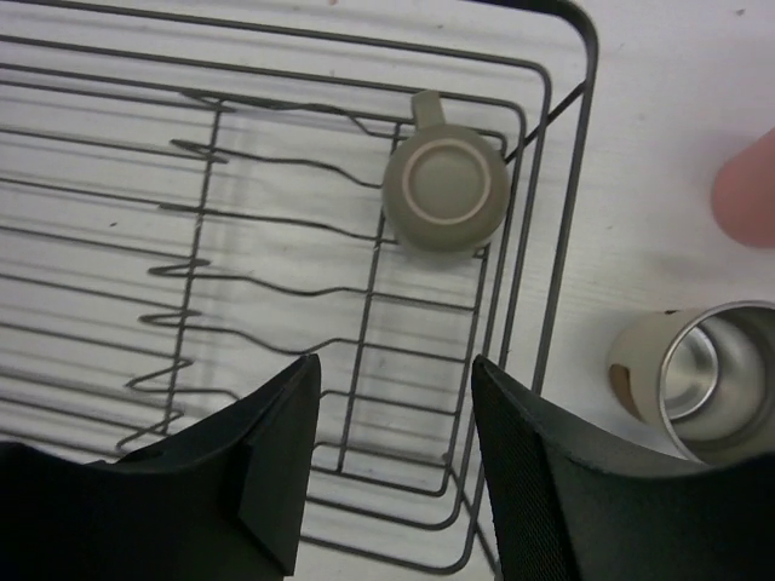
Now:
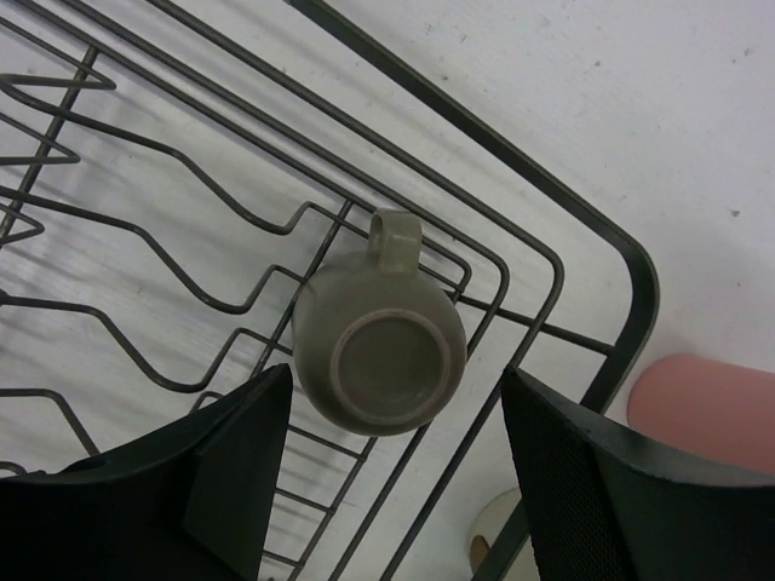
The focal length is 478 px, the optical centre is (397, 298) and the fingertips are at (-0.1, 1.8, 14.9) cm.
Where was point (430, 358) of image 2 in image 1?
[470, 164]
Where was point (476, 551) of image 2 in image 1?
[617, 381]
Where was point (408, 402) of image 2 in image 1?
[470, 202]
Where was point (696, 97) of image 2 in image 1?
out of view
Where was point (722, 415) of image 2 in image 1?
out of view
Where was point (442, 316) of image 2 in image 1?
[467, 136]
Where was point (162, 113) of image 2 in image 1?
[268, 129]
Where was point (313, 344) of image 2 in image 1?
[393, 200]
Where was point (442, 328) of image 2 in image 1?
[470, 143]
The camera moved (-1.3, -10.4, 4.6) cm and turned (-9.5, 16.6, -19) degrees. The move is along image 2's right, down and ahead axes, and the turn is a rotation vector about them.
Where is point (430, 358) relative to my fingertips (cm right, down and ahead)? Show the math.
Match in image 1: (470, 164)
Lens distortion: small
Without the rotation = (470, 164) rotated by (9.5, -16.6, 19) degrees = (388, 87)
Shift in y = 87 - 358 = -271 px
Pixels from centre = 87 - 298 = -211 px
Depth = (focal length * move down - pixels from centre * move ahead) / shift = (478 * (-10.4) - (-211) * 4.6) / (-271) = (-4971.2 - (-970.6)) / (-271) = -4000.6 / (-271) = 14.8 cm
Right of the camera = (x - centre x) * depth / focal length = (430 - 397) * 14.8 / 478 = 1.0 cm
Down from the camera = (y - centre y) * depth / focal length = (358 - 298) * 14.8 / 478 = 1.9 cm
Offset = (right, down, depth) - fingertips = (1.0, 1.9, 14.8) - (-0.1, 1.8, 14.9) = (1.1, 0.1, -0.1) cm
Between the fingers? yes
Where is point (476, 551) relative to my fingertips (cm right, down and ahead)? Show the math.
Match in image 1: (617, 381)
Lens distortion: small
Without the rotation = (617, 381) rotated by (9.5, -16.6, 19) degrees = (442, 337)
Shift in y = 337 - 551 = -214 px
Pixels from centre = 337 - 298 = 39 px
Depth = (focal length * move down - pixels from centre * move ahead) / shift = (478 * (-10.4) - 39 * 4.6) / (-214) = (-4971.2 - 179.4) / (-214) = -5150.6 / (-214) = 24.1 cm
Right of the camera = (x - centre x) * depth / focal length = (476 - 397) * 24.1 / 478 = 4.0 cm
Down from the camera = (y - centre y) * depth / focal length = (551 - 298) * 24.1 / 478 = 12.8 cm
Offset = (right, down, depth) - fingertips = (4.0, 12.8, 24.1) - (-0.1, 1.8, 14.9) = (4.1, 11.0, 9.2) cm
Between the fingers? no
